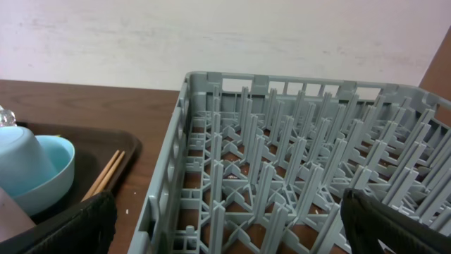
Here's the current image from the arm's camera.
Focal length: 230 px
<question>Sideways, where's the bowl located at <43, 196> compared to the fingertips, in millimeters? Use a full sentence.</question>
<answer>The TCP must translate sideways to align with the bowl located at <43, 196>, by 207 mm left.</answer>
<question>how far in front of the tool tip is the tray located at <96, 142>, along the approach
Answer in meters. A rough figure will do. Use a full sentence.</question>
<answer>Along the tool axis, the tray located at <96, 142> sits beyond the tool tip by 0.27 m.</answer>
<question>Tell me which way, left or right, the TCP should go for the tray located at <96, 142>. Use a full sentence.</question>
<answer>In this image, the tray located at <96, 142> sits on the gripper's left.</answer>
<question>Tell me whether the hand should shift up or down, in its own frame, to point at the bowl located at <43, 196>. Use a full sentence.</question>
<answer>In the gripper frame, pointing straight at the bowl located at <43, 196> requires the gripper to move down.</answer>
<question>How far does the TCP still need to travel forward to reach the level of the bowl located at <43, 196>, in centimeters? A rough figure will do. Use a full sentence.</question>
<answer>In the pointing direction, the distance still to close between the jaws and the bowl located at <43, 196> is 13 cm.</answer>
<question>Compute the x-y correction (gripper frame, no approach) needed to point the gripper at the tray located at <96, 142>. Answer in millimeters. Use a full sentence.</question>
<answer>The alignment correction needed for the tray located at <96, 142> in gripper coordinates is 220 mm left and 116 mm down.</answer>
